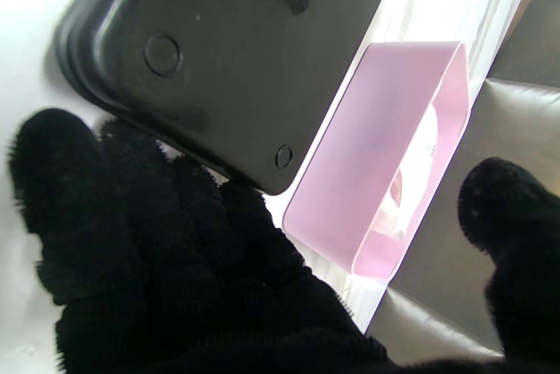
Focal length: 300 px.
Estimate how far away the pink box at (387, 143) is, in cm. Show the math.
Physical span ≈ 15.3 cm
Edges: (331, 260), (437, 42)
Span in the image = √((437 − 331)² + (260 − 42)²) = 242 px
Distance from the camera = focal length × physical span / span in the image = 300 × 15.3 / 242 = 19.0 cm
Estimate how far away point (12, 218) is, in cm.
10.2
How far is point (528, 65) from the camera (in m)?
0.465
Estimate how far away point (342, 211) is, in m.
0.190
